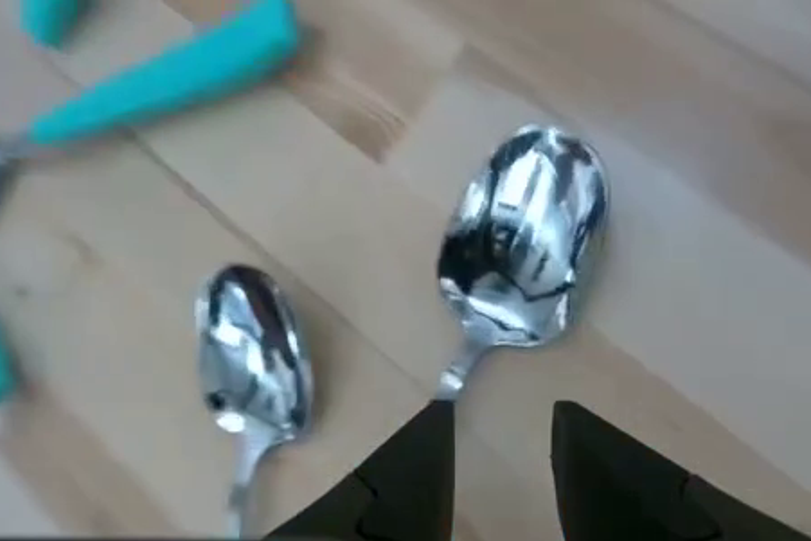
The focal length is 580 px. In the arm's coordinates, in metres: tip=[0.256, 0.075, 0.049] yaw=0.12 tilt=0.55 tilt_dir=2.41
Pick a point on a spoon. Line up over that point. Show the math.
Spoon: pixel (518, 250)
Spot straight below the gripper: (557, 403)
Offset right in the picture ≈ -0.006 m
Offset up in the picture ≈ 0.038 m
Picture right, in the arm's axes = (cos(yaw), sin(yaw)) = (cos(0.12), sin(0.12)) = (0.993, 0.120)
Picture up, in the arm's axes = (-sin(yaw), cos(yaw)) = (-0.120, 0.993)
Move = offset right × picture right + offset up × picture up = -0.006 × (0.993, 0.120) + 0.038 × (-0.120, 0.993) = (-0.011, 0.037) m
Goal = tip + move = (0.256, 0.075) + (-0.011, 0.037) = (0.245, 0.112) m
Distance to move = √((-0.011)² + 0.037²) = 0.039 m
Already lined up (within 0.02 m)? 0.039 ≥ 0.02, so no
